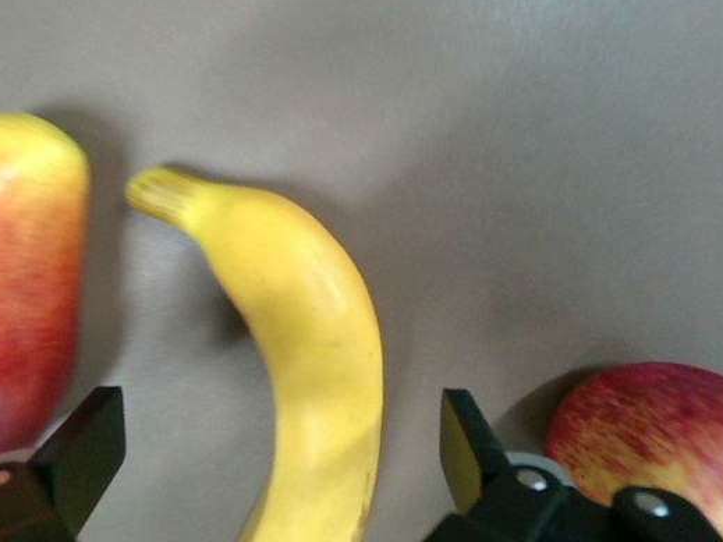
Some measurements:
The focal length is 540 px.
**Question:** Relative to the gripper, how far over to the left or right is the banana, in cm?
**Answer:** right: 0.5 cm

